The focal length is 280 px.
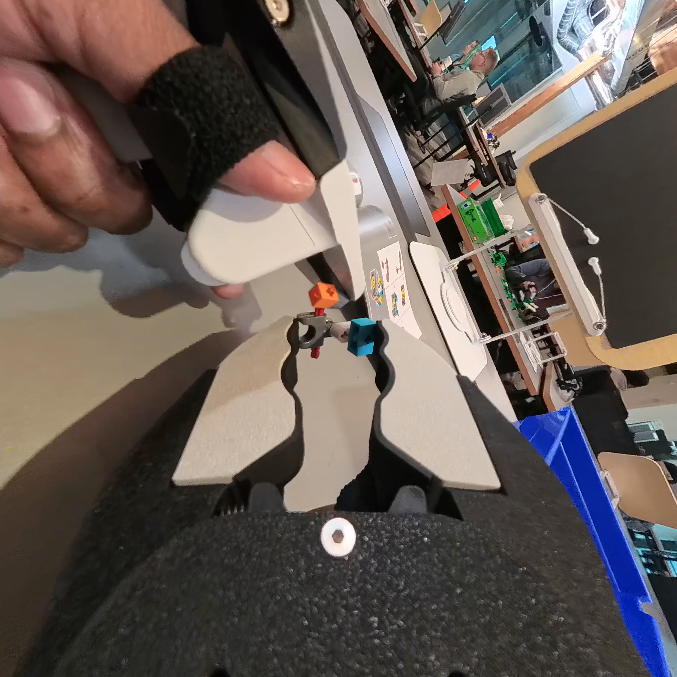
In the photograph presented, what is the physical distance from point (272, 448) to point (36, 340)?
0.345 ft

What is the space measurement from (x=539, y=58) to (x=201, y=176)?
7712mm

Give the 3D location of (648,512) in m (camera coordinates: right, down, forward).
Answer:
(1.504, 0.845, 1.376)

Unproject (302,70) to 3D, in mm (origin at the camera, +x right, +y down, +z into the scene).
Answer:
(-9, -70, 74)

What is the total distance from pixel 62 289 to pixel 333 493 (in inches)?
6.77

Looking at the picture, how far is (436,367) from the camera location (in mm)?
97

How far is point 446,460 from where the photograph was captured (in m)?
0.068

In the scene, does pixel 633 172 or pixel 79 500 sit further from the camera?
pixel 633 172

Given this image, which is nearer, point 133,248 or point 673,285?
point 133,248

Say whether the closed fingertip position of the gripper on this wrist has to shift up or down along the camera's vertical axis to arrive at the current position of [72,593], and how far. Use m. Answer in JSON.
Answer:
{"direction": "down", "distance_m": 0.049}

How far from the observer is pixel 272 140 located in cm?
7.5

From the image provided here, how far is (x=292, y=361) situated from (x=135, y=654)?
2.85 inches

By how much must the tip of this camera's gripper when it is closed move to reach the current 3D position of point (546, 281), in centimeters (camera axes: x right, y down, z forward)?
(140.7, -37.9, 177.5)

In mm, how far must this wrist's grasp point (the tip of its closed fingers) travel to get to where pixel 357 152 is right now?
354

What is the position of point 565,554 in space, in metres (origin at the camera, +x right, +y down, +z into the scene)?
(0.042, 0.040, 0.052)

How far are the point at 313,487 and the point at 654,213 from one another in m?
0.517

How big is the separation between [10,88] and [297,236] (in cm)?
7.1

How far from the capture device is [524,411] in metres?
1.777

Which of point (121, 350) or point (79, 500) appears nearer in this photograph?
point (79, 500)

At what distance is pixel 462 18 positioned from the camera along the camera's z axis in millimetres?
4751

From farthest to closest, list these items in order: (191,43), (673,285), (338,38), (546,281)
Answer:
(546,281)
(338,38)
(673,285)
(191,43)

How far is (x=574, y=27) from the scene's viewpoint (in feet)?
15.131

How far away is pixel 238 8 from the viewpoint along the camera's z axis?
67 mm

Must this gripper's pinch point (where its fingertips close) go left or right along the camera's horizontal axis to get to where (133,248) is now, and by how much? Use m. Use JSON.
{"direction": "left", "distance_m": 0.100}

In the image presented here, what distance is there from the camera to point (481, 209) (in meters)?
1.661

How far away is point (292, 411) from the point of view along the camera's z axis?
7.9cm

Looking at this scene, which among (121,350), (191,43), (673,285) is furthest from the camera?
(673,285)
